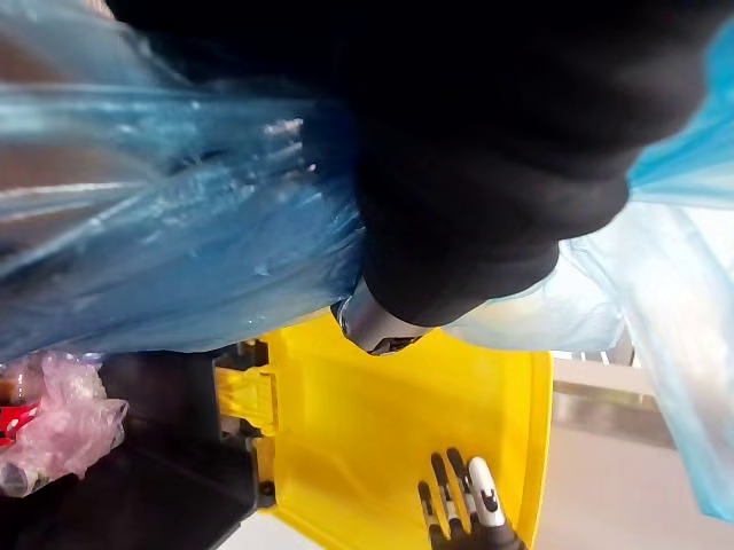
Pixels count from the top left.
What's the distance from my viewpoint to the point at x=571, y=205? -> 7.2 centimetres from the camera.
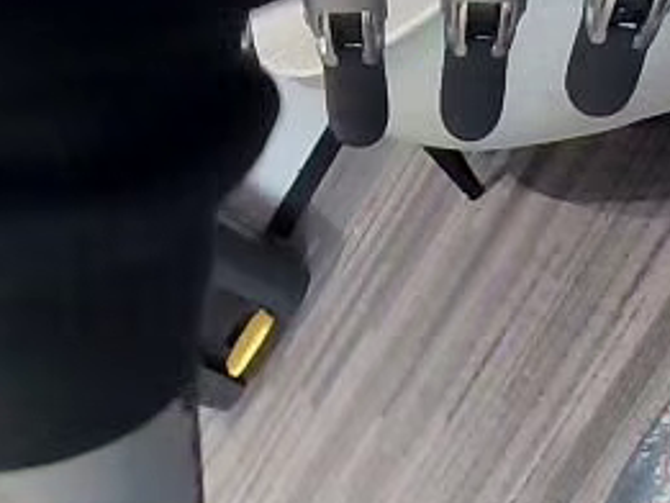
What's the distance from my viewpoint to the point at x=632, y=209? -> 72.4 centimetres from the camera.
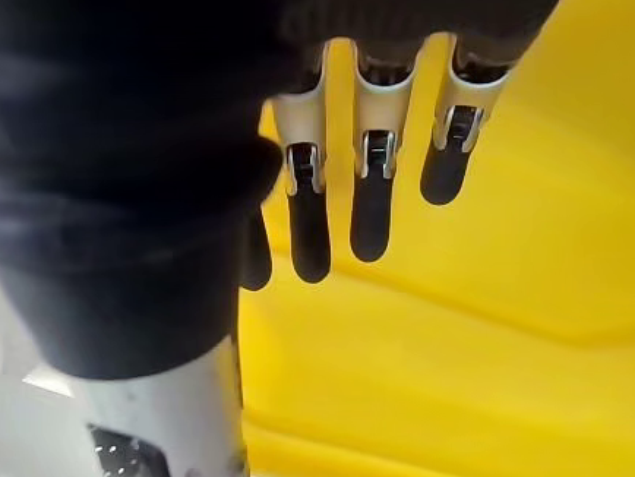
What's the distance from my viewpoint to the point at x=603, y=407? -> 21.1 centimetres from the camera.
